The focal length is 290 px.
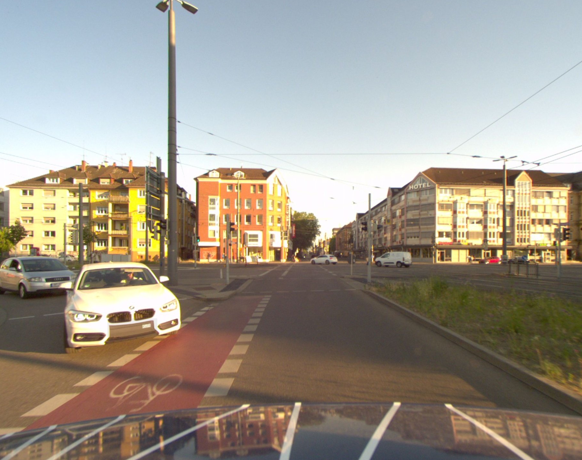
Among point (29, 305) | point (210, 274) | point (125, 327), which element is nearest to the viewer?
point (125, 327)

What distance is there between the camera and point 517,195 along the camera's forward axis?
6165 centimetres

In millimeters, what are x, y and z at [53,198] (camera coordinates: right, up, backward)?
(-47921, 6044, -61282)

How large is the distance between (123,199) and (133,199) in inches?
72.7

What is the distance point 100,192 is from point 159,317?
2679 inches

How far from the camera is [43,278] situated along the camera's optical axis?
10.9 meters

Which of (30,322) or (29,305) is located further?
(29,305)

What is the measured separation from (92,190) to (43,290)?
199 ft

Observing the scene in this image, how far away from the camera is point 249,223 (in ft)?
202

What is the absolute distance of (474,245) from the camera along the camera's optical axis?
59967mm

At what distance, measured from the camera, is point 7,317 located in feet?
27.3

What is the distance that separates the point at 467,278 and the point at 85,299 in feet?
65.9

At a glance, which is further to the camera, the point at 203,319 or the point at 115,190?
the point at 115,190

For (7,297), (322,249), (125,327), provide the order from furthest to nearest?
(322,249) > (7,297) > (125,327)

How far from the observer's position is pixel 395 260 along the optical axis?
3334 centimetres

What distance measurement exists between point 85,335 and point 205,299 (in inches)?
227

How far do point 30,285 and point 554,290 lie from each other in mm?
20706

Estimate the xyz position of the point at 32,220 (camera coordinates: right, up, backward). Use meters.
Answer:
(-52.64, 1.78, -61.49)

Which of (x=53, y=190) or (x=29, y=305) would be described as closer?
(x=29, y=305)

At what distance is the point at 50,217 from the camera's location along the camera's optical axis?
61.1 m

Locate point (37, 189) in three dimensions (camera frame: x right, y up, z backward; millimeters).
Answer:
(-50938, 7930, -61336)

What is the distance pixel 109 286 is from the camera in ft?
24.1

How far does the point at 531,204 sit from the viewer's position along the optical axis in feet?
202
